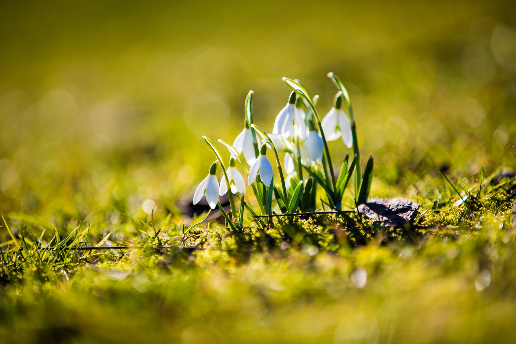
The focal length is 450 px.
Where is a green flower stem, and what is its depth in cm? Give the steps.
Location: (354, 128)
Opposite edges: (332, 72), (357, 194)
Size in pixels = √((357 − 332)² + (194 − 72)²) = 125 px
Real size ≈ 6.0 cm
Distance = focal length × real size / size in pixels = 450 × 6.0 / 125 = 21.6 cm
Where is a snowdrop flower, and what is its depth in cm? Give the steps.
Location: (337, 124)
Opposite edges: (337, 97), (348, 147)
Size in pixels = √((348 − 337)² + (147 − 97)²) = 51 px
Real size ≈ 2.6 cm
Distance = focal length × real size / size in pixels = 450 × 2.6 / 51 = 22.9 cm
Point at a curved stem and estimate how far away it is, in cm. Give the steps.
Location: (324, 142)
Opposite edges: (300, 92), (335, 192)
Size in pixels = √((335 − 300)² + (192 − 92)²) = 106 px
Real size ≈ 5.2 cm
Distance = focal length × real size / size in pixels = 450 × 5.2 / 106 = 22.1 cm
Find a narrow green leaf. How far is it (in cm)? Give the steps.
Location: (366, 182)
Opposite edges: (361, 203), (372, 156)
Size in pixels = √((372 − 361)² + (203 − 156)²) = 48 px
Real size ≈ 2.5 cm
Distance = focal length × real size / size in pixels = 450 × 2.5 / 48 = 23.4 cm
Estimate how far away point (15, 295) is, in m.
0.191
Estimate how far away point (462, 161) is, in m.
0.275
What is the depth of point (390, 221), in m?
0.211
